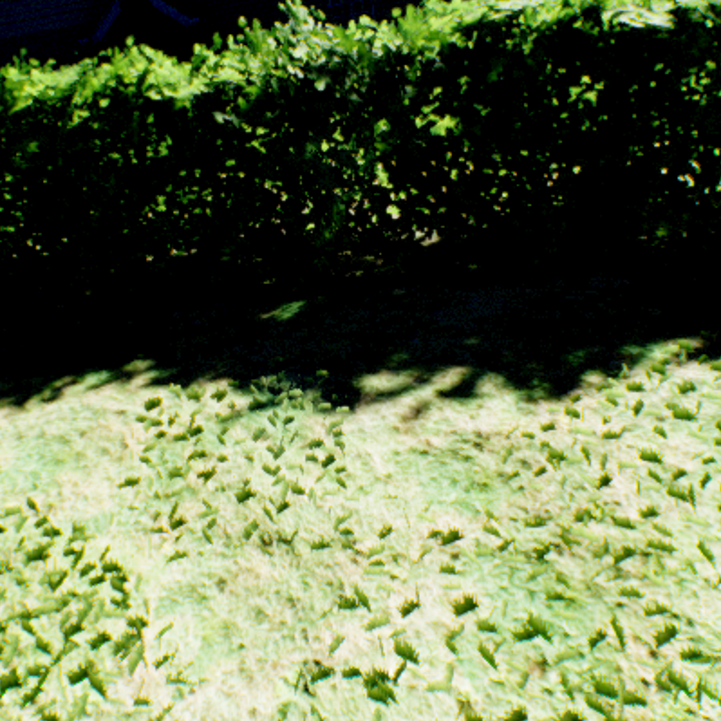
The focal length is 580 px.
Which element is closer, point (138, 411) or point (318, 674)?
point (318, 674)

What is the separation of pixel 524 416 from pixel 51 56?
15.8 m

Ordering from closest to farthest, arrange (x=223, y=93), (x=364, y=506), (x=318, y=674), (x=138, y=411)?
(x=318, y=674) → (x=364, y=506) → (x=138, y=411) → (x=223, y=93)

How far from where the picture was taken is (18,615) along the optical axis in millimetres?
2782

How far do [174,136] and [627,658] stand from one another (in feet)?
16.5

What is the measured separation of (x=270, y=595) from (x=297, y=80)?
12.9 feet

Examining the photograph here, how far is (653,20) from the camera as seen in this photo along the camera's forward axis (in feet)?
13.1

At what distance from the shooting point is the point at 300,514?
129 inches

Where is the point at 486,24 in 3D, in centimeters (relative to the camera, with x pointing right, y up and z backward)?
(100, 265, -429)

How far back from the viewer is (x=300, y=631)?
9.02 ft

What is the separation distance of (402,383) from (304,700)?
2.02 meters

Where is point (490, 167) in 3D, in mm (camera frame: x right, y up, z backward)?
(1177, 1782, -5165)

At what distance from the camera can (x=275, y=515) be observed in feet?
10.8

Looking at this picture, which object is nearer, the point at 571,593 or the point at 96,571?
the point at 571,593

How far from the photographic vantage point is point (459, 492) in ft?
10.7

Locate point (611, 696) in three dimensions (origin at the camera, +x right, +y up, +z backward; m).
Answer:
(0.88, -1.17, -2.35)

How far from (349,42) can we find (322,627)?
4249mm

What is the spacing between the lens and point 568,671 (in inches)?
96.4

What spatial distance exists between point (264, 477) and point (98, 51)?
1454 cm

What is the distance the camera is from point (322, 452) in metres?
3.60

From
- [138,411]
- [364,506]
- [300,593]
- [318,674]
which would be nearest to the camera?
[318,674]

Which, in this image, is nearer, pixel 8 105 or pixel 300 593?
pixel 300 593

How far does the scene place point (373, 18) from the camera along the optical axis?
41.6 ft
